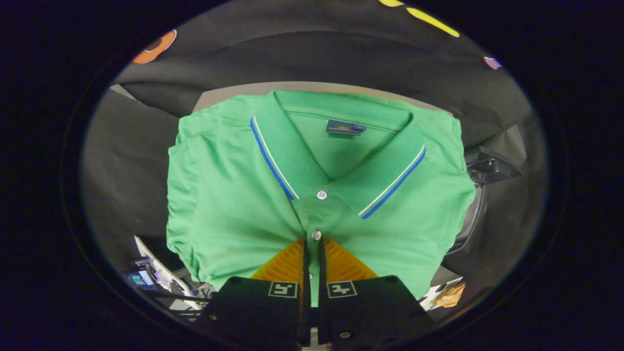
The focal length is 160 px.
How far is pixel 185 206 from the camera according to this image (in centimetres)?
13.3

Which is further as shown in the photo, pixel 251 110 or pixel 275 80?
pixel 275 80

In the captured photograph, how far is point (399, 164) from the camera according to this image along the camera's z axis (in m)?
0.122

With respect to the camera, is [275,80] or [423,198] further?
[275,80]

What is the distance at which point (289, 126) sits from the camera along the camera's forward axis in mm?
133

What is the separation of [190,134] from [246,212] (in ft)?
0.477

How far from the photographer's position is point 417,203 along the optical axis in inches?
5.00

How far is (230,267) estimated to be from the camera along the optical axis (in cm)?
12.0

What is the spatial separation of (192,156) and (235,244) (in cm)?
12.7

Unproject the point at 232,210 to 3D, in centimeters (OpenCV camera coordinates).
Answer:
(-8.0, 3.6, 13.1)

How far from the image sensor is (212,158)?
0.137 m

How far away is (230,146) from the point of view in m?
0.141

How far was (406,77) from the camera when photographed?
411 millimetres

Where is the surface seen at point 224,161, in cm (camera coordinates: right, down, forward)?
(-9.2, -1.9, 13.7)

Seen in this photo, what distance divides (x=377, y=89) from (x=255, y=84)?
2.020 feet

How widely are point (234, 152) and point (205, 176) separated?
0.046 m

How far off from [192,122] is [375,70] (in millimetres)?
595

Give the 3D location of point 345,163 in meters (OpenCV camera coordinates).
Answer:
(0.025, -0.015, 0.136)

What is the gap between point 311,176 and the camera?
0.133m

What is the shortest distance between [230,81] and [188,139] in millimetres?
546

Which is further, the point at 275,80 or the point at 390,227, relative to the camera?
the point at 275,80
